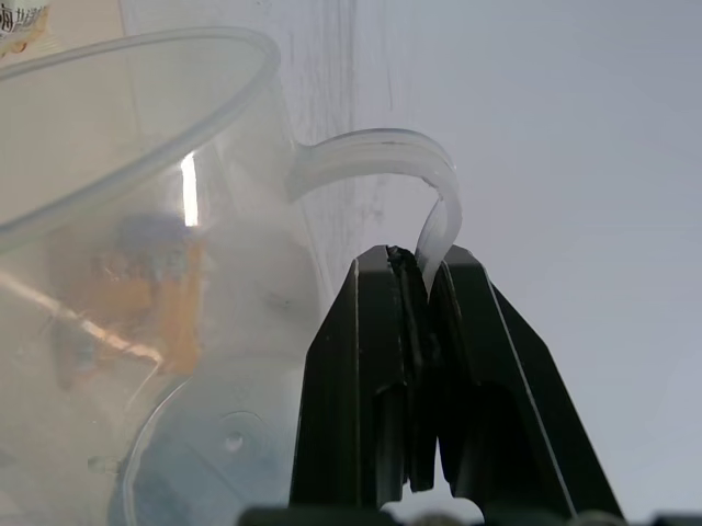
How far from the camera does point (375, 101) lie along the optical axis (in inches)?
20.85

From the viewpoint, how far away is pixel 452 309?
0.066 meters

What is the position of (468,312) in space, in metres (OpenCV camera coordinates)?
(0.018, 0.008, 0.065)

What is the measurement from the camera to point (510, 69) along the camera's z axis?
47.8cm

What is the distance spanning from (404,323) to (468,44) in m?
0.494

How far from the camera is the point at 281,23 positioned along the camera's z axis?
506 mm

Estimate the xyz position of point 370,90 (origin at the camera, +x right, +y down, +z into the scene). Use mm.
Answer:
(23, -207, 525)

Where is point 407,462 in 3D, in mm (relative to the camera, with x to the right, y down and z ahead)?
(9, 32, 67)

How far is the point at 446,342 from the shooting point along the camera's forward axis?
65 millimetres

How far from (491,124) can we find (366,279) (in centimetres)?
49.6

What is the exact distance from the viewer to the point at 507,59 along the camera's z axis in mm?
475

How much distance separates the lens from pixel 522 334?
6.5 cm

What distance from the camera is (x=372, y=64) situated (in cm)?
51.2

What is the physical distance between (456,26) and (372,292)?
49.3 centimetres

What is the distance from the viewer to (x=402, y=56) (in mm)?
500
